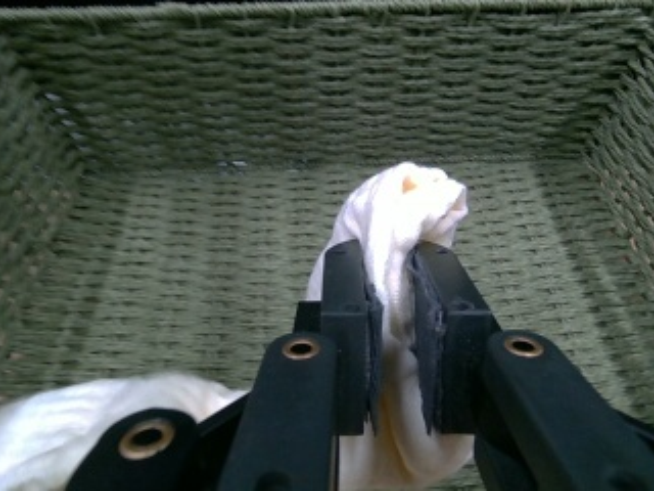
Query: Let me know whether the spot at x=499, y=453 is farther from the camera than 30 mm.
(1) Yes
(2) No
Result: 1
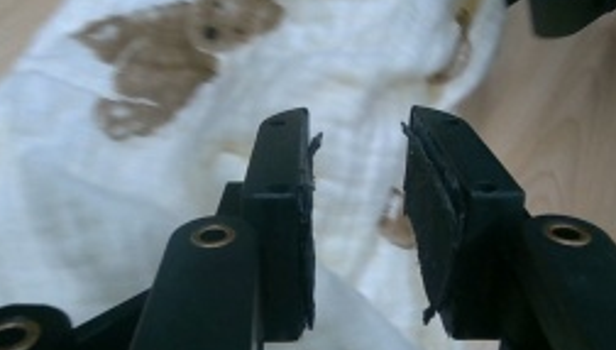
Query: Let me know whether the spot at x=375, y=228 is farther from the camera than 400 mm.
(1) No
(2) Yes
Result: 1
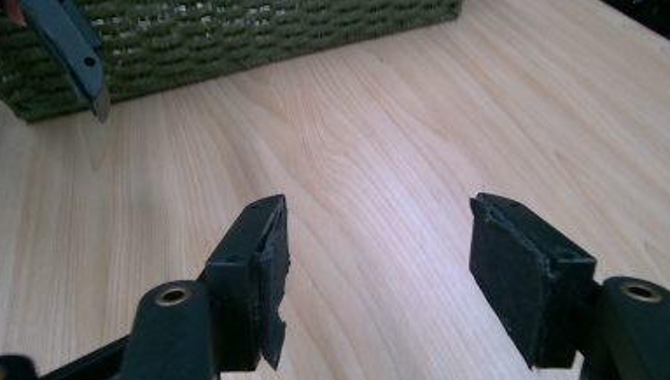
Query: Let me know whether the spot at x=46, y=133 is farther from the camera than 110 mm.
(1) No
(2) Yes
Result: 2
